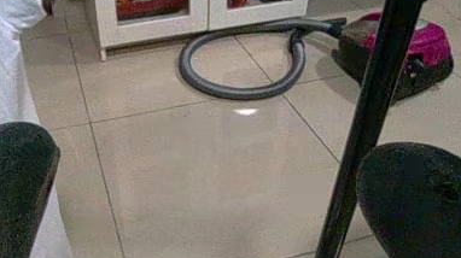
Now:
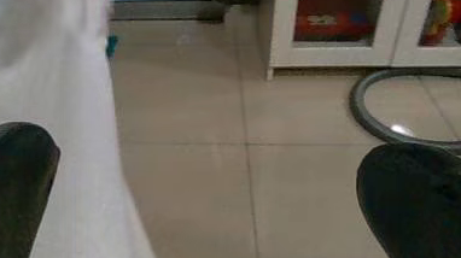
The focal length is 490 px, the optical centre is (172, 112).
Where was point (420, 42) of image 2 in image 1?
[228, 5]
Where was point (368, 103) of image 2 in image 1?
[196, 66]
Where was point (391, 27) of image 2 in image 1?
out of view
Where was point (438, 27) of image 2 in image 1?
out of view
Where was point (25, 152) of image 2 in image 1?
on the gripper
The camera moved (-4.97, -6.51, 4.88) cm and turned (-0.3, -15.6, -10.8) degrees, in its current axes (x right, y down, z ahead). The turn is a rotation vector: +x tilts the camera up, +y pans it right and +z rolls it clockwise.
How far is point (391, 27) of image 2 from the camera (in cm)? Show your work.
Same point in image 1: out of view, so can't triangulate
Estimated depth ~ 125.2 cm
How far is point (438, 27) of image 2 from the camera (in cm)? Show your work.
Same point in image 1: out of view, so can't triangulate
Estimated depth ~ 125.8 cm
